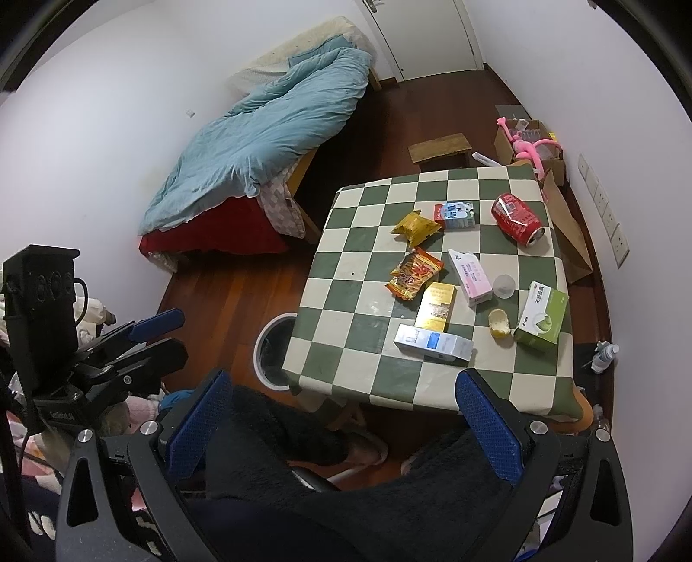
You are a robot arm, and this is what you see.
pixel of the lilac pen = no lilac pen visible
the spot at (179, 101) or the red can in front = the red can
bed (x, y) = (268, 143)
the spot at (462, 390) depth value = 10cm
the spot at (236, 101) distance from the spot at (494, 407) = 337cm
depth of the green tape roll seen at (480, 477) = not in this picture
